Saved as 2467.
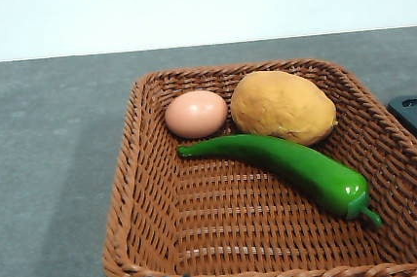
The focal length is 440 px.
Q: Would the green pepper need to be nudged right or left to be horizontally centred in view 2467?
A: Left
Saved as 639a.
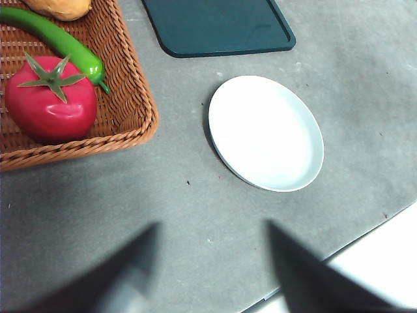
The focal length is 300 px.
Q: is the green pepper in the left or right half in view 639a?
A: Left
